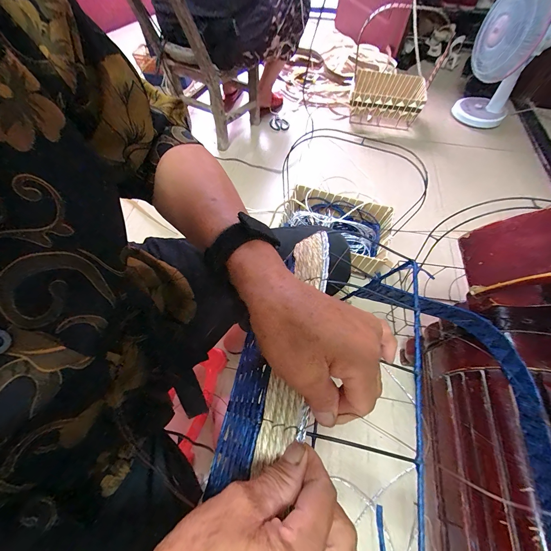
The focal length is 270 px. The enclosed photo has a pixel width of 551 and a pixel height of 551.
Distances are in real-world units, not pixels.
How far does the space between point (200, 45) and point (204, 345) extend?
103.1 centimetres

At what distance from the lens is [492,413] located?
466 mm

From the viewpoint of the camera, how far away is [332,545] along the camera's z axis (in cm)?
15.4

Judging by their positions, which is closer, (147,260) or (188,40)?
(147,260)

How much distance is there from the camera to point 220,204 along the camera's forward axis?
231 mm

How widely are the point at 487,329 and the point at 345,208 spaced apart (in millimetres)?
572

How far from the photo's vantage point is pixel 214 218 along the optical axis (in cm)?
22.2

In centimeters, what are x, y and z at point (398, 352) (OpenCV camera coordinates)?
(35.6, 22.3, 78.4)

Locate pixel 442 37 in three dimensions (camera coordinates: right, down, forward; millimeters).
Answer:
(950, -1352, 1543)

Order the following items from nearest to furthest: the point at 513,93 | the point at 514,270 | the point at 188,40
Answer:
the point at 514,270 → the point at 188,40 → the point at 513,93

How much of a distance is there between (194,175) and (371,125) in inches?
56.05

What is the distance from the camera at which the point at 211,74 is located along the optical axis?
102.5 centimetres

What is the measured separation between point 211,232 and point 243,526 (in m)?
0.185

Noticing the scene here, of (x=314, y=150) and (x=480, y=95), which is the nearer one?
(x=314, y=150)

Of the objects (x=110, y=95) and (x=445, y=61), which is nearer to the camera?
(x=110, y=95)

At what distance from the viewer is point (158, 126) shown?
9.88 inches

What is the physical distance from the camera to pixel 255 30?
1005 millimetres

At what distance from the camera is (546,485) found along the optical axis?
1.247ft

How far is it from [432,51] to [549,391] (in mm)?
2069

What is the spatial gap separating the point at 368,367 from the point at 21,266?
20.3 centimetres

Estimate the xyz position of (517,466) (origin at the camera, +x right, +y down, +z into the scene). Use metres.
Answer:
(0.368, 0.290, 0.413)

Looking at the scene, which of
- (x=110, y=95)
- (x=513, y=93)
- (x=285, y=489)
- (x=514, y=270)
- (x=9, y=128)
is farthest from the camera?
(x=513, y=93)

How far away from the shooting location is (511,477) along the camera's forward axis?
1.358 feet
